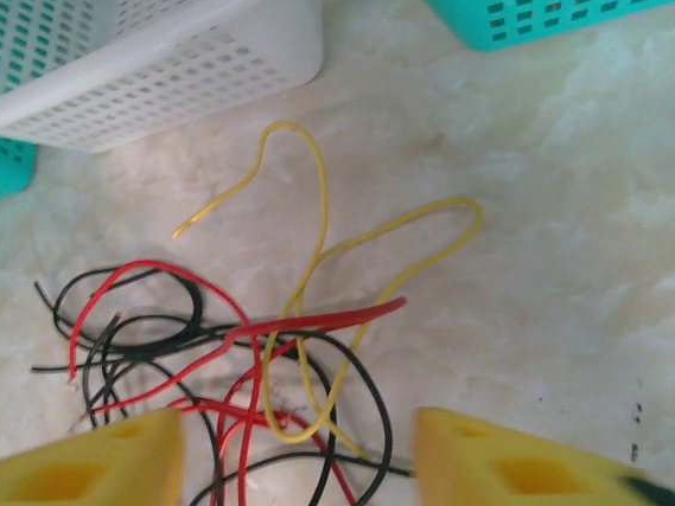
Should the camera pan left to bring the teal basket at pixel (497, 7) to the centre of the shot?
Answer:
no
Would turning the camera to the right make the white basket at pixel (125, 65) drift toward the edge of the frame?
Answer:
yes
